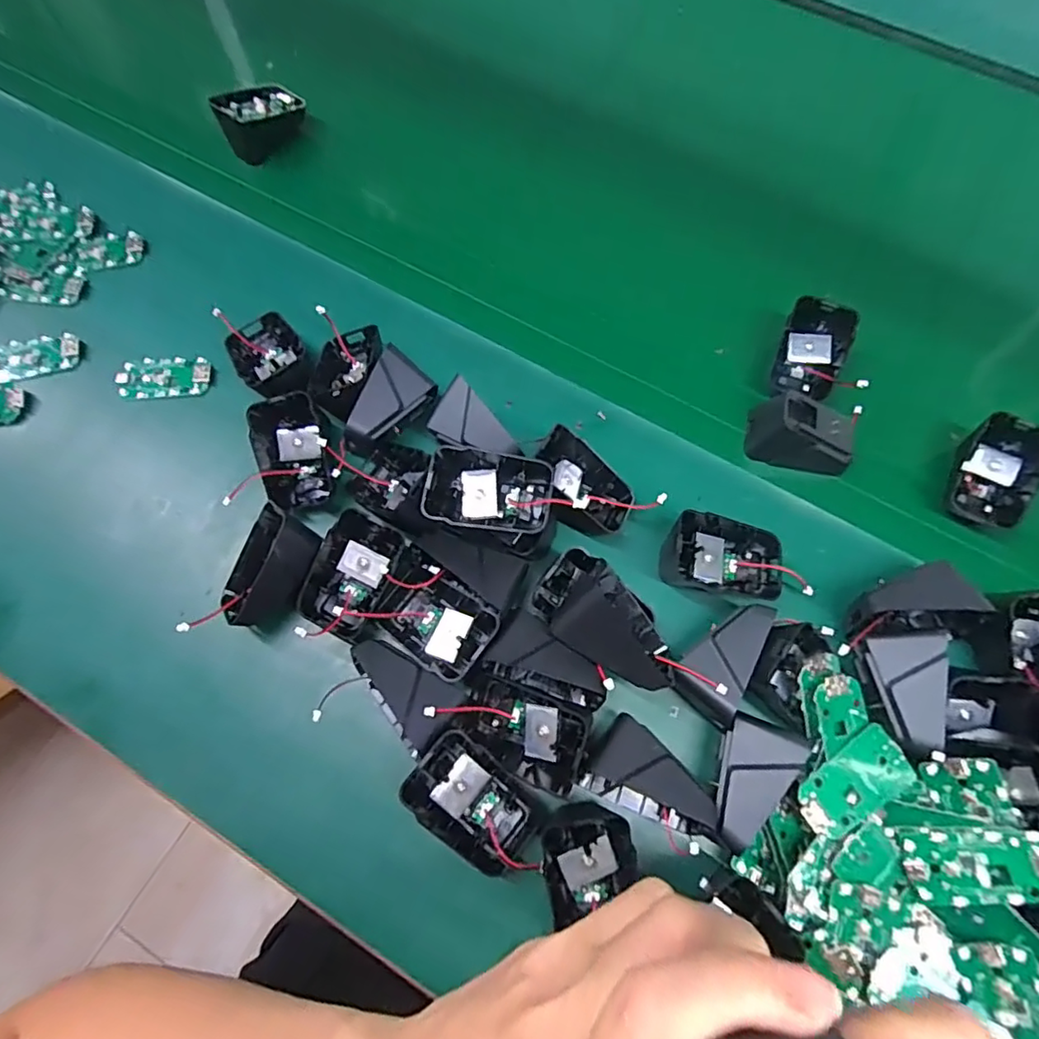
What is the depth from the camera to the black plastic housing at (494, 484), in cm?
33.2
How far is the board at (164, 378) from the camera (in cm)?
41.0
